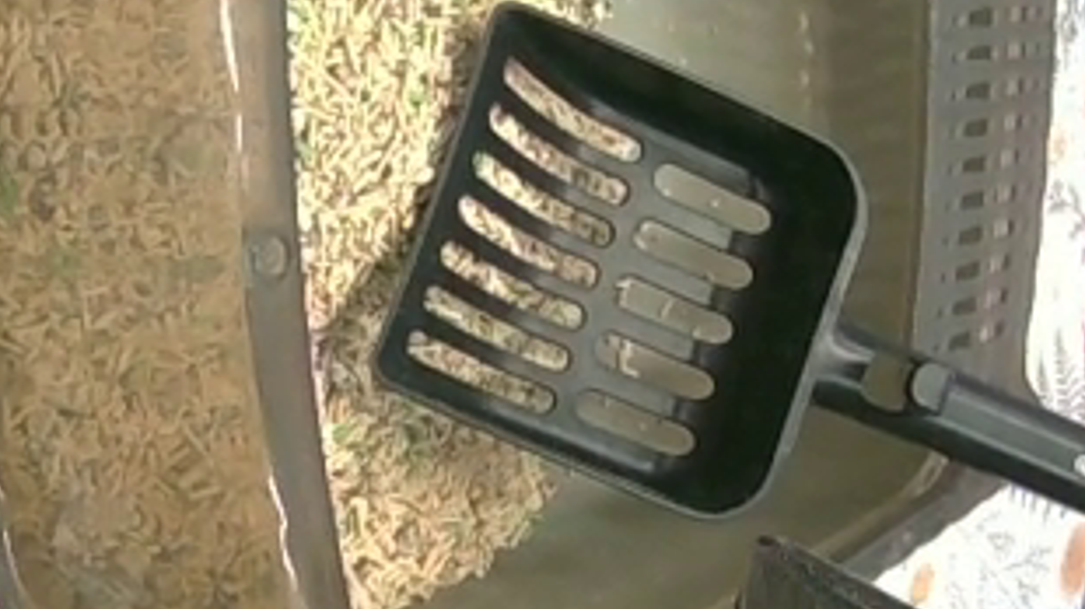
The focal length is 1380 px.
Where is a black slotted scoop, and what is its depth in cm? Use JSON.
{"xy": [635, 253], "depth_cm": 35.6}
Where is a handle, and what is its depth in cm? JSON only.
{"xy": [953, 414], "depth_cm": 35.7}
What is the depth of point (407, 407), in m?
0.344
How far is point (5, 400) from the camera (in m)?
0.195
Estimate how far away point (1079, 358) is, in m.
0.663
